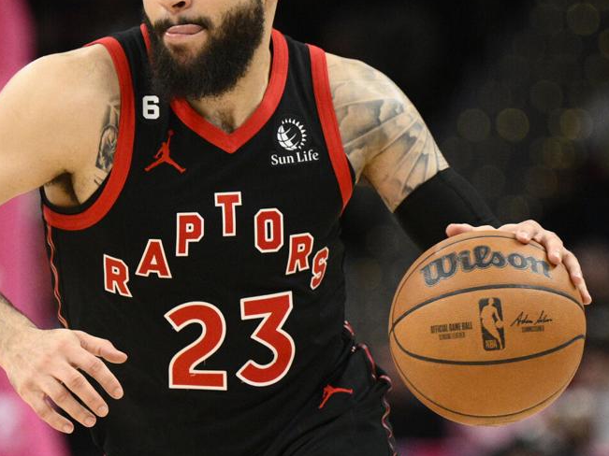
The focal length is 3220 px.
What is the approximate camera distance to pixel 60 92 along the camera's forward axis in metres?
7.56

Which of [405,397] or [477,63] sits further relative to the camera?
[477,63]

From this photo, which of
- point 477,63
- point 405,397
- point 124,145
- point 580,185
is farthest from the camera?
point 477,63

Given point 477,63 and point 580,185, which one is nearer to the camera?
point 580,185

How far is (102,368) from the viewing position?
20.9 ft

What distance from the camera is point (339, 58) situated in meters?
8.76

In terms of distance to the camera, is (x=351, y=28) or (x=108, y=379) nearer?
(x=108, y=379)

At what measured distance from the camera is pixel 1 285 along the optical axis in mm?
15244

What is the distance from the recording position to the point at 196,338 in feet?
25.9

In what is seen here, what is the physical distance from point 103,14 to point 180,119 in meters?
20.3

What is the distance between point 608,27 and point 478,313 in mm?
19416

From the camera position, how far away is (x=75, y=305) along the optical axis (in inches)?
321

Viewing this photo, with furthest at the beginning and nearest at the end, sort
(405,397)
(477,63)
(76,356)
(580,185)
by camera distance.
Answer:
(477,63) > (580,185) > (405,397) > (76,356)

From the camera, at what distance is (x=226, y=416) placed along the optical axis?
314 inches

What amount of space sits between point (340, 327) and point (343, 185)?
426 mm

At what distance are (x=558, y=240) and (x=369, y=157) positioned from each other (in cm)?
66

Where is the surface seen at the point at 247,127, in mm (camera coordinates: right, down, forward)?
(-143, -252, 8060)

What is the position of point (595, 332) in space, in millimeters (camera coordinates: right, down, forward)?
(1701, 610, 18862)

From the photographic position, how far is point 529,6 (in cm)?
2868

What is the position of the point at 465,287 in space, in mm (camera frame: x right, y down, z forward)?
(396, 146, 7934)

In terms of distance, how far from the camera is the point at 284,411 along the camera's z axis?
8044 mm

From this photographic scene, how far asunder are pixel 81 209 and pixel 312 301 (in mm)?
702

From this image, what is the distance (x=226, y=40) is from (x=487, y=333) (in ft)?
3.15
